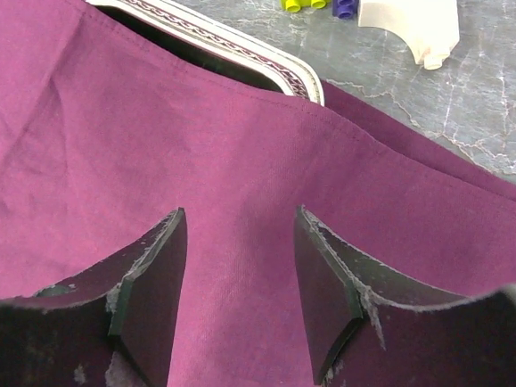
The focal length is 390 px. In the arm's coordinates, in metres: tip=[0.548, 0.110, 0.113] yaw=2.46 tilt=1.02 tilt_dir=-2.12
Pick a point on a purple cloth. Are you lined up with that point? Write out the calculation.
Purple cloth: pixel (52, 132)
Spot straight below the gripper: (258, 218)
Gap right in the picture ≈ -0.126 m
Gap up in the picture ≈ 0.050 m
Picture right, in the arm's axes = (cos(yaw), sin(yaw)) = (cos(2.46), sin(2.46)) = (-0.777, 0.630)
Picture up, in the arm's axes = (-sin(yaw), cos(yaw)) = (-0.630, -0.777)
Move = gap right × picture right + gap up × picture up = -0.126 × (-0.777, 0.630) + 0.050 × (-0.630, -0.777) = (0.066, -0.118) m
New position = tip + move = (0.548, 0.110) + (0.066, -0.118) = (0.614, -0.008) m
Distance to move = √(0.066² + (-0.118)²) = 0.135 m
Lined up (within 0.02 m)? 0.135 ≥ 0.02, so no
